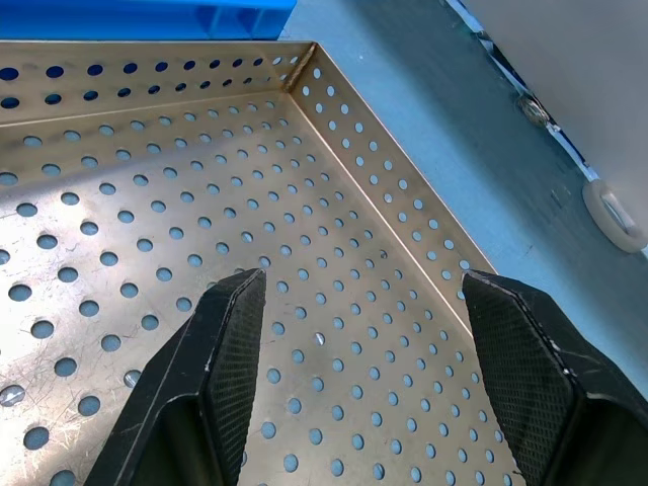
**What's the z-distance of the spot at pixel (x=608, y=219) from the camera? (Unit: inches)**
16.6 in.

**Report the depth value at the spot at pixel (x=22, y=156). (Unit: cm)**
15.3 cm.

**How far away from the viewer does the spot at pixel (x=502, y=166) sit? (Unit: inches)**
14.1 in.

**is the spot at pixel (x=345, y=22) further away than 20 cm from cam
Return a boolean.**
True

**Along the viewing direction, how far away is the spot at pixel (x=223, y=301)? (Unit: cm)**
7.9 cm.

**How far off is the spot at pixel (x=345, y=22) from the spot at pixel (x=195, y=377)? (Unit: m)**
0.338 m.

